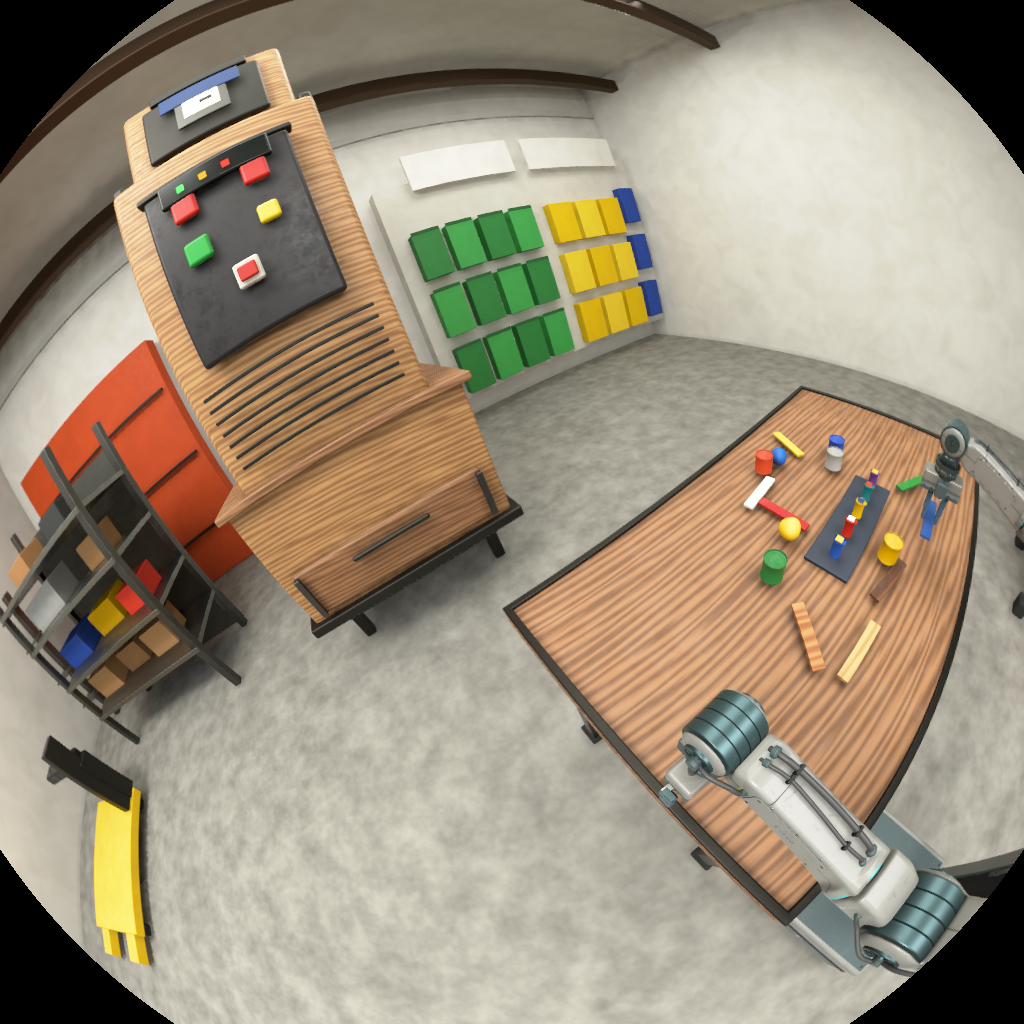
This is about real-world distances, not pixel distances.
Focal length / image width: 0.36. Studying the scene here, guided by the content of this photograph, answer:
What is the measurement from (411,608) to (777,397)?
11.959ft

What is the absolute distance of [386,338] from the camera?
3.928 feet

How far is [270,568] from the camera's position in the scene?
138.4 cm

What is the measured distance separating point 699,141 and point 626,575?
541.2cm

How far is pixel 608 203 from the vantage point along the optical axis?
366.4cm

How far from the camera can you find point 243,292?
2.857ft

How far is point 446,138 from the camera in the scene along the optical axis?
2799mm

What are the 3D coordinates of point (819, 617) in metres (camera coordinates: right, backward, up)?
(0.636, -0.557, -0.218)

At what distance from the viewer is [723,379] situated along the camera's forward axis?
11.087 feet

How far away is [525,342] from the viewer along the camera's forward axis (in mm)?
4091

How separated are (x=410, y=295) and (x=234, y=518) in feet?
10.655

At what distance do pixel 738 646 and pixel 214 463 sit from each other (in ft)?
15.016

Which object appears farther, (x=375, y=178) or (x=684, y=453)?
(x=375, y=178)

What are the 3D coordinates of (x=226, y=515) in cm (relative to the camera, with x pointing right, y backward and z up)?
(-114.1, -117.1, -1.4)

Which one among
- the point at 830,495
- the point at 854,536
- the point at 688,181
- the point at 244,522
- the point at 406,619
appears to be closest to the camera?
the point at 854,536

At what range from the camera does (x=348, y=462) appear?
4.568ft

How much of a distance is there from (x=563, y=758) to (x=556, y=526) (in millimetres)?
1457

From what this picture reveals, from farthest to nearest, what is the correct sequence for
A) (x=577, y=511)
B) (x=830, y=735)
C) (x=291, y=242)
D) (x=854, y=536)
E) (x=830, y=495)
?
(x=577, y=511) > (x=291, y=242) > (x=830, y=495) > (x=854, y=536) > (x=830, y=735)

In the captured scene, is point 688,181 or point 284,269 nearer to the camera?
point 284,269

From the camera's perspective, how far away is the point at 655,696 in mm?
590

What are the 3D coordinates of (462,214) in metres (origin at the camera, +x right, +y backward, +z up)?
(-0.555, -3.180, 3.335)

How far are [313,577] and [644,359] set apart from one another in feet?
15.341
